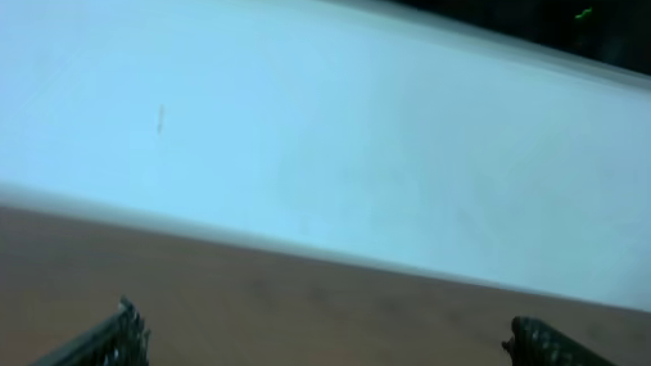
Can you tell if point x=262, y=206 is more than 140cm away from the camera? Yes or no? no
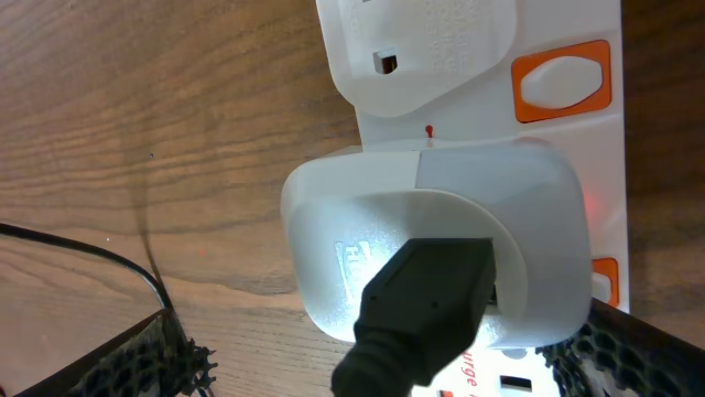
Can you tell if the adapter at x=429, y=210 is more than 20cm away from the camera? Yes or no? no
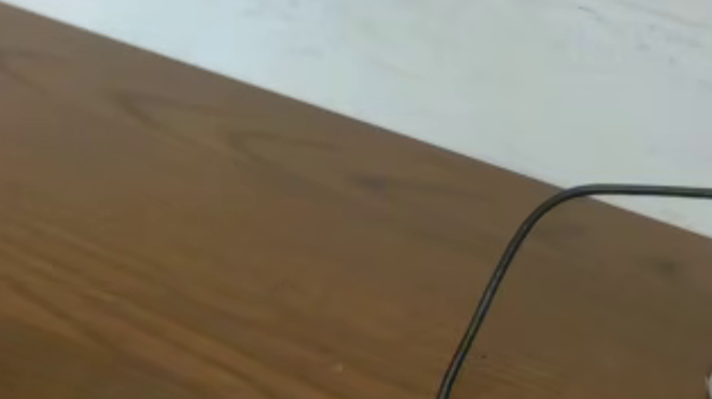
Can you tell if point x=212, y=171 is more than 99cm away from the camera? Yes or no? no
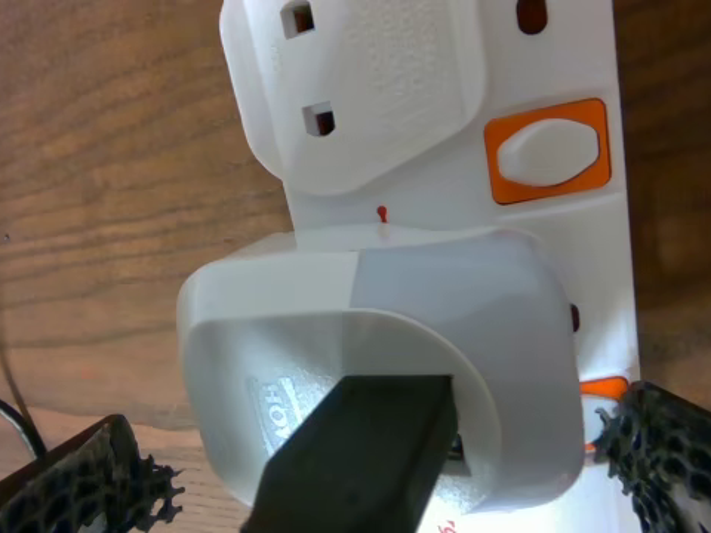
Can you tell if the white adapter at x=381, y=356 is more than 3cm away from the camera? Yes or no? yes
